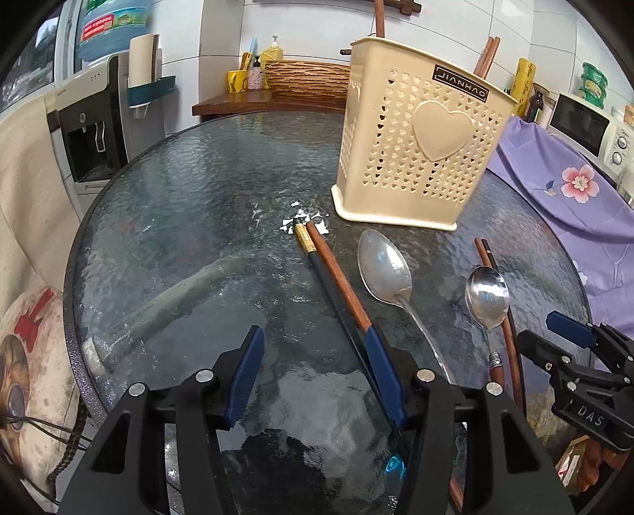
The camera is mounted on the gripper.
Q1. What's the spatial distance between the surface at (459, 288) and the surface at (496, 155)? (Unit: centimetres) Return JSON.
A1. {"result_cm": 73.3}

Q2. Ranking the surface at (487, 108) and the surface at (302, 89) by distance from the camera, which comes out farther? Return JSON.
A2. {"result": "surface at (302, 89)"}

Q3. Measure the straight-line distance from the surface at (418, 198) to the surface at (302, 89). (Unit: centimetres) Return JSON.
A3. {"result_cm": 66.4}

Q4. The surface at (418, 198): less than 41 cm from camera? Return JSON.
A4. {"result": true}

